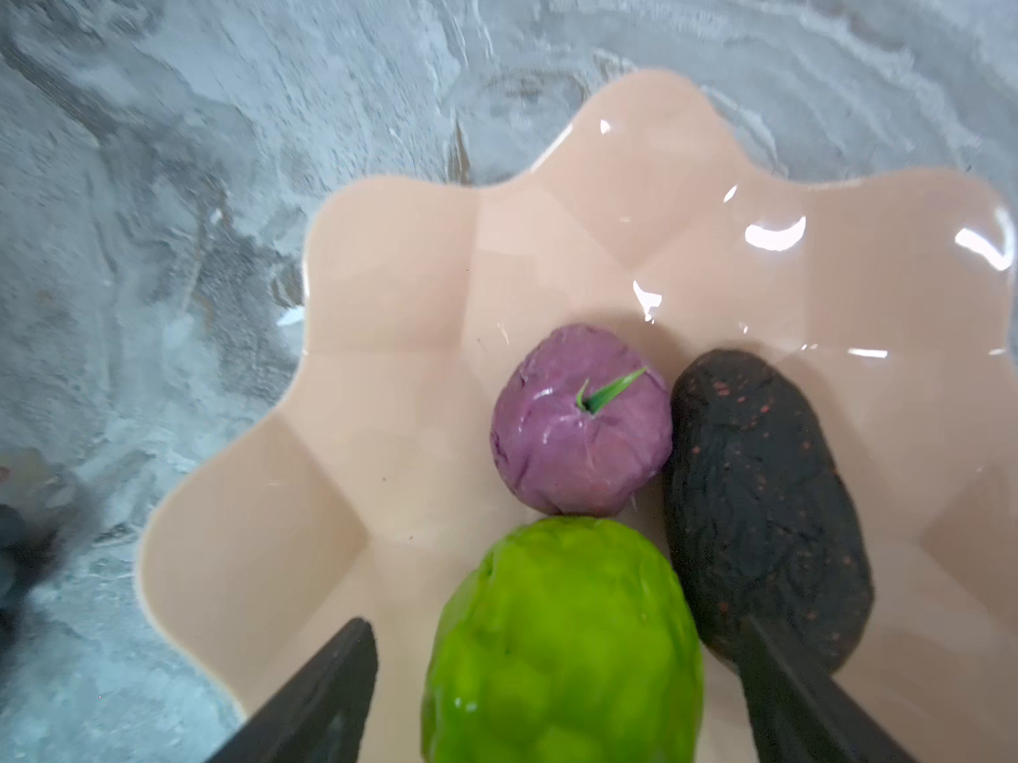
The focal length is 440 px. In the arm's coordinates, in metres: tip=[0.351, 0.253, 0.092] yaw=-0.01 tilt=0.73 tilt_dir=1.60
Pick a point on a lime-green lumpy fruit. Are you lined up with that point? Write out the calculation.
Lime-green lumpy fruit: at (565, 674)
Going straight down, the gripper lands at: (549, 640)
Error right in the image ≈ 0.004 m
Error up in the image ≈ -0.004 m
Image right, in the arm's axes = (cos(yaw), sin(yaw)) = (cos(-0.01), sin(-0.01)) = (1.000, -0.010)
Image up, in the arm's axes = (-sin(yaw), cos(yaw)) = (0.010, 1.000)
Move = error right × image right + error up × image up = 0.004 × (1.000, -0.010) + (-0.004) × (0.010, 1.000) = (0.004, -0.004) m
New position = tip + move = (0.351, 0.253) + (0.004, -0.004) = (0.355, 0.249) m
Distance to move = √(0.004² + (-0.004)²) = 0.006 m
Lined up (within 0.02 m)? 0.006 < 0.02, so yes
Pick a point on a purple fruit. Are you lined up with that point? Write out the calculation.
Purple fruit: at (582, 424)
Going straight down, the gripper lands at: (549, 640)
Error right in the image ≈ 0.009 m
Error up in the image ≈ 0.046 m
Image right, in the arm's axes = (cos(yaw), sin(yaw)) = (cos(-0.01), sin(-0.01)) = (1.000, -0.010)
Image up, in the arm's axes = (-sin(yaw), cos(yaw)) = (0.010, 1.000)
Move = error right × image right + error up × image up = 0.009 × (1.000, -0.010) + 0.046 × (0.010, 1.000) = (0.009, 0.046) m
New position = tip + move = (0.351, 0.253) + (0.009, 0.046) = (0.360, 0.299) m
Distance to move = √(0.009² + 0.046²) = 0.047 m
Lined up (within 0.02 m)? 0.047 ≥ 0.02, so no
